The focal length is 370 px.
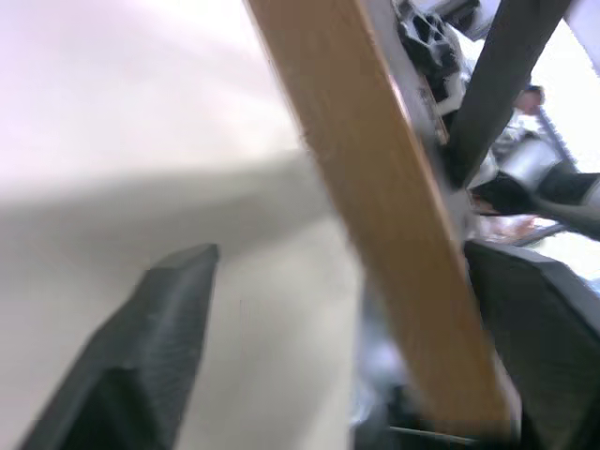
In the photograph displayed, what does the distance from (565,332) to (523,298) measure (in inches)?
0.44

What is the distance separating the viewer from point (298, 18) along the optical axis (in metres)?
0.08

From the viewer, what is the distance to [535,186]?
0.22m

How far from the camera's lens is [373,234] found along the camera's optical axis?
9.0 cm

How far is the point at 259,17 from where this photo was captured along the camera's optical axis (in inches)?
3.25

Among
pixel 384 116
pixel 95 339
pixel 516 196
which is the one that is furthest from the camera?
pixel 516 196

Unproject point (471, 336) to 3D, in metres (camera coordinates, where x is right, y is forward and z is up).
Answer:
(0.041, 0.088, -0.026)

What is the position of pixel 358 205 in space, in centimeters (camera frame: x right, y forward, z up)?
(1.4, 8.9, 0.5)

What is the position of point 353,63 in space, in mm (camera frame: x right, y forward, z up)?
(12, 81, 36)

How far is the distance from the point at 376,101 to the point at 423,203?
0.03m

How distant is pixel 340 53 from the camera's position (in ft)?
0.27

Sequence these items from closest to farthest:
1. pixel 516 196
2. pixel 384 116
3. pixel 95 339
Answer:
1. pixel 95 339
2. pixel 384 116
3. pixel 516 196

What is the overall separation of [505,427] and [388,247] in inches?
2.12

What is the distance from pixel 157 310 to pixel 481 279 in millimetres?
71

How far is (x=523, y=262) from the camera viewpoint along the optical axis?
7.2 cm

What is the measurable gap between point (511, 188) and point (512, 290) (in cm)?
17.7

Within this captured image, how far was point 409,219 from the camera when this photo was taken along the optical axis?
0.09 meters

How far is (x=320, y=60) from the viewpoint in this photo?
0.271ft

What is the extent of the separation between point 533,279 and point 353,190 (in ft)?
0.14

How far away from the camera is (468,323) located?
0.09 meters

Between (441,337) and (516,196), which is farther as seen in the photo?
(516,196)

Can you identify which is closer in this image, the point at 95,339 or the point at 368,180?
the point at 95,339
